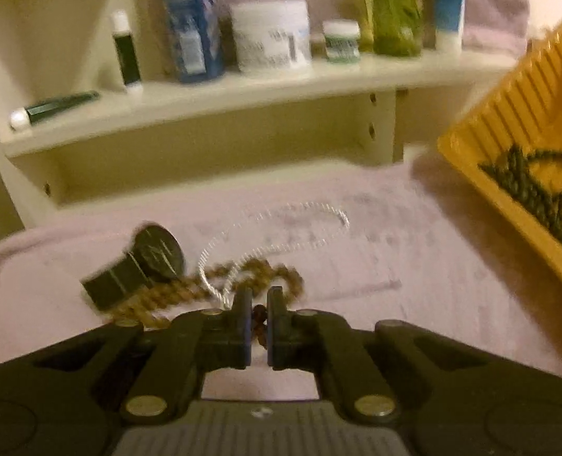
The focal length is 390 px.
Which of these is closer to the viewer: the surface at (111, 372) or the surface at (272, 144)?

The surface at (111, 372)

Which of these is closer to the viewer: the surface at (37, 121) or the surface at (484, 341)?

The surface at (484, 341)

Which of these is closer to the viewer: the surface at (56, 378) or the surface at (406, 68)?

The surface at (56, 378)

